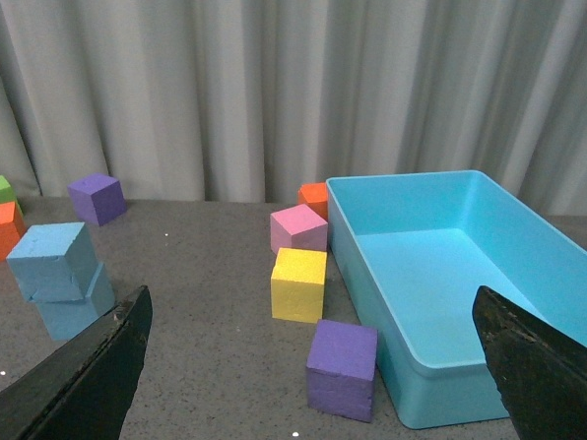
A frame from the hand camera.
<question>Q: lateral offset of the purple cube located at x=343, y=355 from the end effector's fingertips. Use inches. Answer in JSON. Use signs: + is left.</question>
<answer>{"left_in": -2.1}</answer>
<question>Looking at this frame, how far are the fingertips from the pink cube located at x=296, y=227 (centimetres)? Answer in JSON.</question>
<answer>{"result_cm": 41.3}</answer>
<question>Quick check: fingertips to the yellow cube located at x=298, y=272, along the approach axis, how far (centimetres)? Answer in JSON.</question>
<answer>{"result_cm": 26.2}</answer>
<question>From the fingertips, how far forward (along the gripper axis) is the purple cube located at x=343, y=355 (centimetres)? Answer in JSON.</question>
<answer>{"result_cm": 15.5}</answer>
